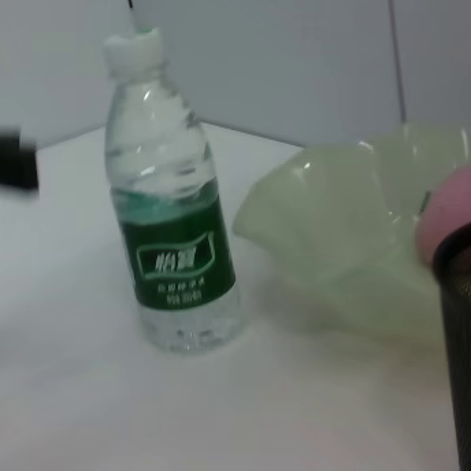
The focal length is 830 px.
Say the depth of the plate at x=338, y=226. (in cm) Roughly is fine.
roughly 54 cm
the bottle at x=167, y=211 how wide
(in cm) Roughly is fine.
roughly 6 cm
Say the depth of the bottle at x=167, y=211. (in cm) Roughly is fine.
roughly 43 cm
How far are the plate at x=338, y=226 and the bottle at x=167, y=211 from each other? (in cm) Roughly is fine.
roughly 16 cm
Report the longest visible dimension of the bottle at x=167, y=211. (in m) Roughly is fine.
roughly 0.18 m
